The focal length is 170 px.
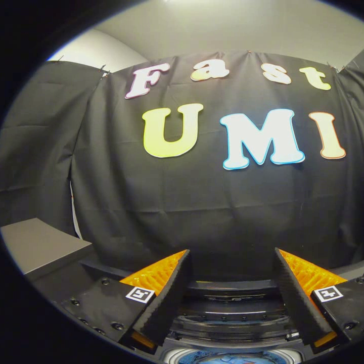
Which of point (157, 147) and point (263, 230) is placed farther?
point (157, 147)

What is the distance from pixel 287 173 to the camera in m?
0.570

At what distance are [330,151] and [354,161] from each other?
0.499 ft

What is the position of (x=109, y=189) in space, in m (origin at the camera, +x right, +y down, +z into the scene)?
(-0.411, 0.042, 0.854)

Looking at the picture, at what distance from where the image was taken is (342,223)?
0.463 meters

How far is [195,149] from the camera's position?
0.739m

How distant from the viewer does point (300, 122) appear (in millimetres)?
567

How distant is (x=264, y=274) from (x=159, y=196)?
64.5 cm

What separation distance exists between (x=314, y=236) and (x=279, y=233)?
0.172m

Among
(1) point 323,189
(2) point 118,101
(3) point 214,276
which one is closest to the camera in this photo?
(1) point 323,189

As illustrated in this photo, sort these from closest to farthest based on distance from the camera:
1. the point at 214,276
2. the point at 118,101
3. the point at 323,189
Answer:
1. the point at 323,189
2. the point at 214,276
3. the point at 118,101

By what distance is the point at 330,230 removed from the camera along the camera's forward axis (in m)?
0.482

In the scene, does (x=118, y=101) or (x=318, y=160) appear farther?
(x=118, y=101)

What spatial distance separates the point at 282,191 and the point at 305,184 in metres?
0.111

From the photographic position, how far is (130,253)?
0.806 metres

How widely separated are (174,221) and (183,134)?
0.463 meters

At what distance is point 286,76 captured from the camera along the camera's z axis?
60.9 centimetres

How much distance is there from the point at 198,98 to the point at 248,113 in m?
0.281

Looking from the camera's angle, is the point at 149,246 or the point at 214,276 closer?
the point at 214,276

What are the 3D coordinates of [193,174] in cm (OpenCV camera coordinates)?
(4.7, -3.7, 72.9)

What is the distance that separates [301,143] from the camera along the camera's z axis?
1.828 ft

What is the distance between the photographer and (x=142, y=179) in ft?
2.670

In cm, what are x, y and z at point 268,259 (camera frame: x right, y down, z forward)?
(35.0, 39.6, 57.0)
